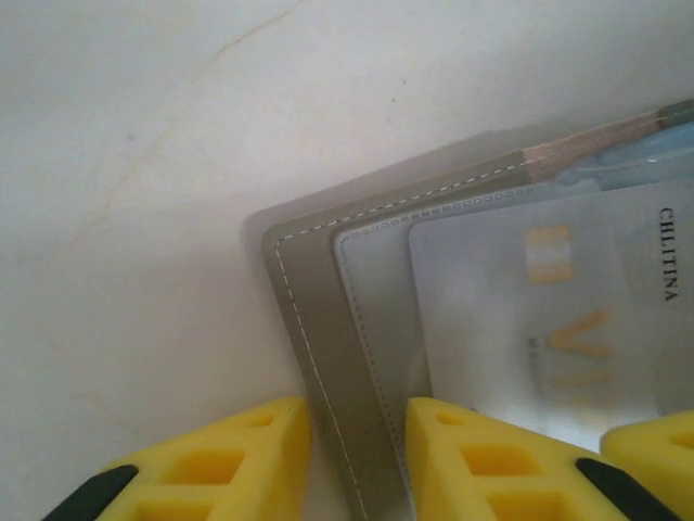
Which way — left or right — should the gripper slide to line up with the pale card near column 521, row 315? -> right
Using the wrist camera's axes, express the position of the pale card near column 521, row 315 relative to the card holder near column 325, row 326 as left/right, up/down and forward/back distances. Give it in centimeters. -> right: 4.5 centimetres, up: 0.1 centimetres and forward: 0.6 centimetres
